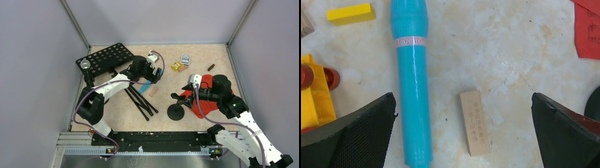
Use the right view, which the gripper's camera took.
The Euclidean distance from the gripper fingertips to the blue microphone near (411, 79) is 4.7 inches.
